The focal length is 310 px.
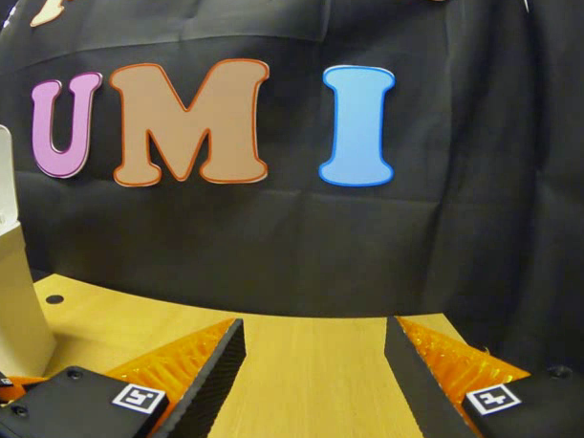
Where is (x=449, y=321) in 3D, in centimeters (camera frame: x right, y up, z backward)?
(43.5, -33.0, -75.8)

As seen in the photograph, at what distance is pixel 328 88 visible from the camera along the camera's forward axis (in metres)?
0.62

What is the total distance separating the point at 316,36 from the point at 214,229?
55.1 cm

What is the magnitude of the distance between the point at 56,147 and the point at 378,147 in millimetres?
849

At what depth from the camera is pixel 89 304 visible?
0.69 metres

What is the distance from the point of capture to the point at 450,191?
2.165 ft

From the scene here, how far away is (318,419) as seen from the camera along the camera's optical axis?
1.357 feet

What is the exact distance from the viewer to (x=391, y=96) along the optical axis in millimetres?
619

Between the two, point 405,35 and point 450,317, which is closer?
point 405,35

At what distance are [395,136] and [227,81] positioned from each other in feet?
1.29

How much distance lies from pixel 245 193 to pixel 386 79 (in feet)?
1.40

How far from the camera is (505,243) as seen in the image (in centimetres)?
67.8

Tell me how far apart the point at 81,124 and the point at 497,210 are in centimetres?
108.1

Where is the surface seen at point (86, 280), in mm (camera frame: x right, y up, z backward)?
(-625, -214, -786)

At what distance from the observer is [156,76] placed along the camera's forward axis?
2.016 ft

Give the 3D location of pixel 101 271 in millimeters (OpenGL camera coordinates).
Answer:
(-545, -170, -769)

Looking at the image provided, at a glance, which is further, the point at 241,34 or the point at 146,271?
the point at 146,271

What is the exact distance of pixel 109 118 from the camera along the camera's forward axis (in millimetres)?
645

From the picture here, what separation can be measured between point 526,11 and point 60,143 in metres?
1.33

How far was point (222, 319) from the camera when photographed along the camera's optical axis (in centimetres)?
73.0
